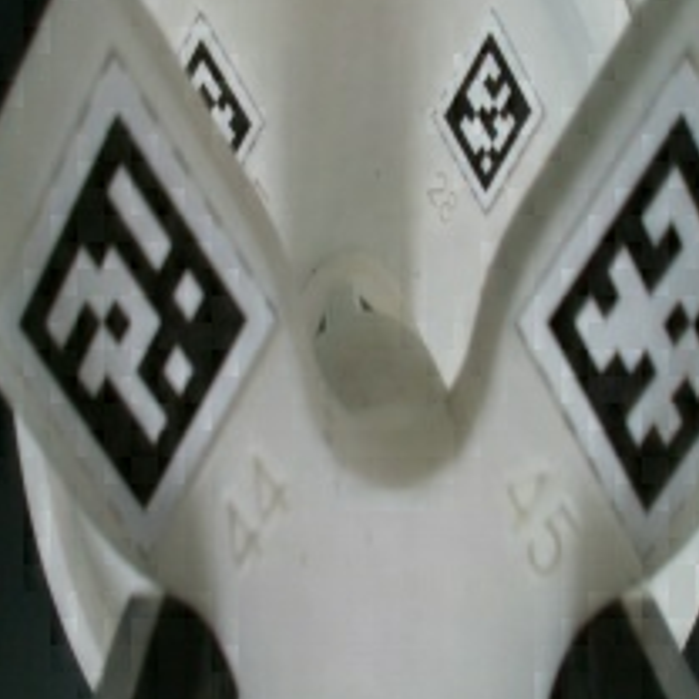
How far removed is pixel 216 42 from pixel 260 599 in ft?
0.305

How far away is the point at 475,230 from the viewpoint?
0.464 ft

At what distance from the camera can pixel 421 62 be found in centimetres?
13.4

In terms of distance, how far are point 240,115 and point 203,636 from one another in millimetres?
89

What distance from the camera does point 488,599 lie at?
61 mm

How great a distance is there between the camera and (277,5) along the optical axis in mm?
129

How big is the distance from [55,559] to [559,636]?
0.162 meters

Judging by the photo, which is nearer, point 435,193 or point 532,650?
point 532,650

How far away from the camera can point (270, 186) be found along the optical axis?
5.35 inches

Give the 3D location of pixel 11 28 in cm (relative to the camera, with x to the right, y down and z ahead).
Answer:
(-9.9, -5.3, 15.5)

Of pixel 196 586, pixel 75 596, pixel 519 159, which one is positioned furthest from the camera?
pixel 75 596

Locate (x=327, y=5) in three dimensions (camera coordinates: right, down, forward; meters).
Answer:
(-0.005, -0.048, 0.131)

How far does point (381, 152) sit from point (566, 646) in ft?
0.295

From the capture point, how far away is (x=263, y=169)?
135 millimetres

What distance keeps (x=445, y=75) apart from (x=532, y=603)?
0.305ft

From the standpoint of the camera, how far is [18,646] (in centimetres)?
18.3

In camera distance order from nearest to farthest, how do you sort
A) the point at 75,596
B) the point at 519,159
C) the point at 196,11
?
the point at 196,11, the point at 519,159, the point at 75,596

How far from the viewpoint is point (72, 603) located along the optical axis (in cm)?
17.3

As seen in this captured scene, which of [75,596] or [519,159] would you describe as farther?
[75,596]

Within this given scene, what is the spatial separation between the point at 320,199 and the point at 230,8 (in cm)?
3.4

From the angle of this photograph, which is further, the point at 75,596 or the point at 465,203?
the point at 75,596

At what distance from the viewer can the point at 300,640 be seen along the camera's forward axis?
0.202 ft

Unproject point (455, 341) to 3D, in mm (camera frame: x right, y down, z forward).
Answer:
(29, -1, 145)
